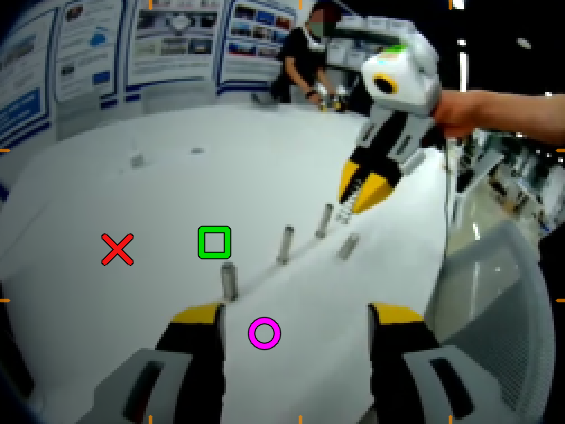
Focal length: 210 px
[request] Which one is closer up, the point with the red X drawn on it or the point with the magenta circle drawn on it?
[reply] The point with the magenta circle drawn on it.
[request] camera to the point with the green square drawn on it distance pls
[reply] 0.287 metres.
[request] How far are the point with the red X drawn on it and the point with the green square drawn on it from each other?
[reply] 0.153 metres.
